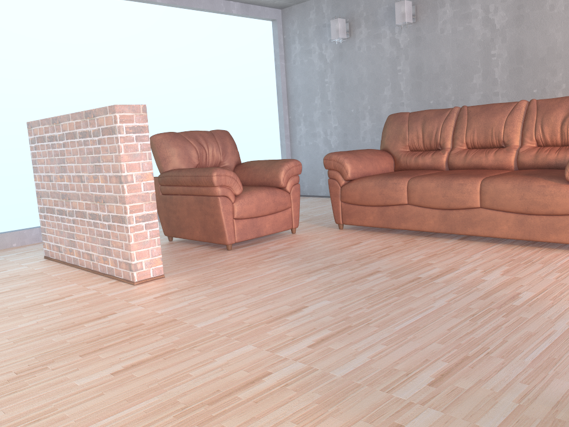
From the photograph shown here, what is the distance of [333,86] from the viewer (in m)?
6.45

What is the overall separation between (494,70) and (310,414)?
14.6 feet

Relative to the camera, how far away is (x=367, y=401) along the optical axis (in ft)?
5.21

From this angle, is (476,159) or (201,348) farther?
(476,159)

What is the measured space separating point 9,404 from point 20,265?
2439 mm

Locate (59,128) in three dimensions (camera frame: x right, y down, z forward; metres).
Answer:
(-1.53, -0.58, 3.55)

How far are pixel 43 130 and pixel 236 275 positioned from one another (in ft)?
6.01

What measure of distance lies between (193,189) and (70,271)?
3.39ft

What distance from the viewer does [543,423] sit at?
1413 mm

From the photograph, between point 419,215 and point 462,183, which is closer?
point 462,183

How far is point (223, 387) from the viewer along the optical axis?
5.72ft

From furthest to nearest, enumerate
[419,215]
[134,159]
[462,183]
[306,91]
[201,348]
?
[306,91] → [419,215] → [462,183] → [134,159] → [201,348]

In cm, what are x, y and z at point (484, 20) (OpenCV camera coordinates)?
(192, -186, 504)

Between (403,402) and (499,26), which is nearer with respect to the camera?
(403,402)

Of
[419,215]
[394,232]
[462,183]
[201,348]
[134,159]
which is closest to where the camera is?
[201,348]

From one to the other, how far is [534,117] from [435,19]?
1.99 m

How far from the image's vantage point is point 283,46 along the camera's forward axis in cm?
693

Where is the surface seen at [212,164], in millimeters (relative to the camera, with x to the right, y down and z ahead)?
(-626, -430, 4562)

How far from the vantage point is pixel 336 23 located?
6058 millimetres

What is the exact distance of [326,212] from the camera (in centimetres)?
548

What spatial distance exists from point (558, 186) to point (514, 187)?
257 millimetres

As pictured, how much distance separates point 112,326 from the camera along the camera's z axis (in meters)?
2.42

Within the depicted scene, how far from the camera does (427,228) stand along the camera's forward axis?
3.83 m
